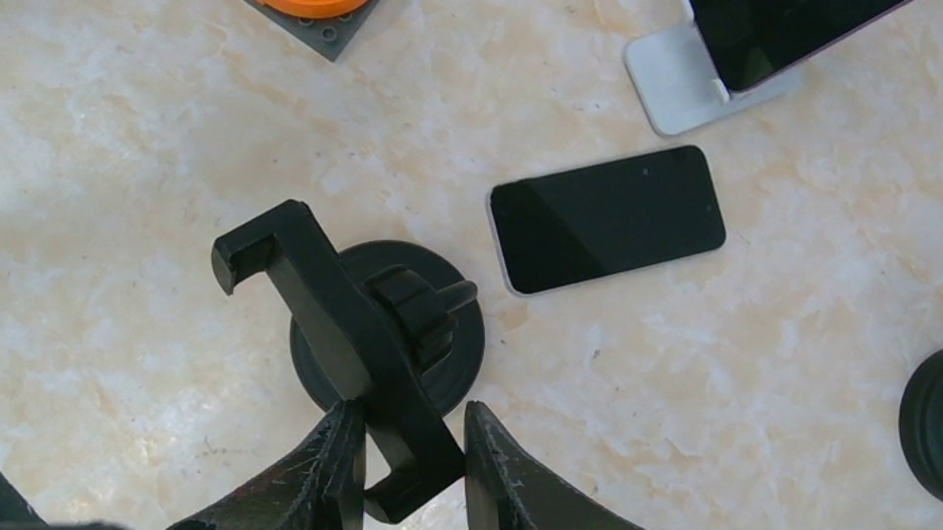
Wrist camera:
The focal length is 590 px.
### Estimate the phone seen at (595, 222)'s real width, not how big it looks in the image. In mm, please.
68

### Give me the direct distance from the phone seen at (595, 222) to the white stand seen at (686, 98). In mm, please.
106

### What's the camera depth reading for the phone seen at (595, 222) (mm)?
363

